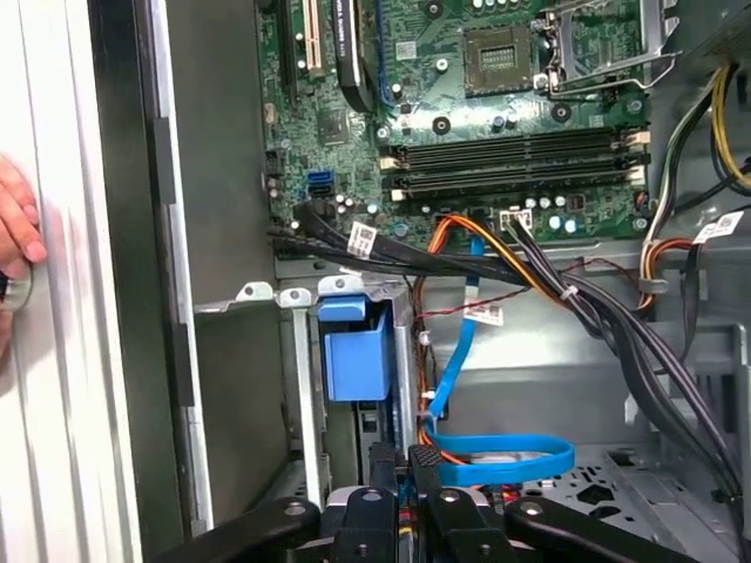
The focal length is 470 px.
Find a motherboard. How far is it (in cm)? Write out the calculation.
Position in the image: (413, 112)
Edges: (264, 123), (647, 123)
Apparent size = 647 - 264 = 383 px
Actual size ~ 24.5 cm
Distance from the camera = focal length * actual size / apparent size = 470 * 24.5 / 383 = 30.1 cm
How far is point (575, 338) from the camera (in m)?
0.315
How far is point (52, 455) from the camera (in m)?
0.382
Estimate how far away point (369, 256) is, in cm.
24.9
